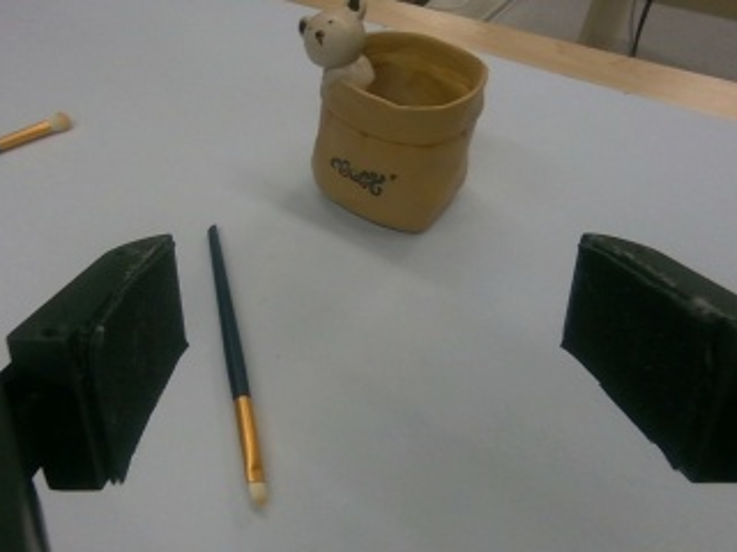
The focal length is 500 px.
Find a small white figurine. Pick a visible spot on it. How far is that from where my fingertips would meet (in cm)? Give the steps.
Where the fingertips would meet: at (379, 314), depth ~ 11.2 cm
Small white figurine: at (332, 31), depth ~ 21.4 cm
Ahead = object depth - fingertip depth = 21.4 - 11.2 = 10.2 cm
Right of the fingertips ~ -1.2 cm
Down from the fingertips ~ -11.4 cm
Straight-line distance = sqrt(ahead**2 + right**2 + down**2) = sqrt(10.2**2 + (-1.2)**2 + (-11.4)**2) = 15.3 cm
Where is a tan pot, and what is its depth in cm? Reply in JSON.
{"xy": [397, 127], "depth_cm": 22.2}
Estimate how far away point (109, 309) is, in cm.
7.3
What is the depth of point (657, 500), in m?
0.180
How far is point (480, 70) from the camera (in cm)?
23.5
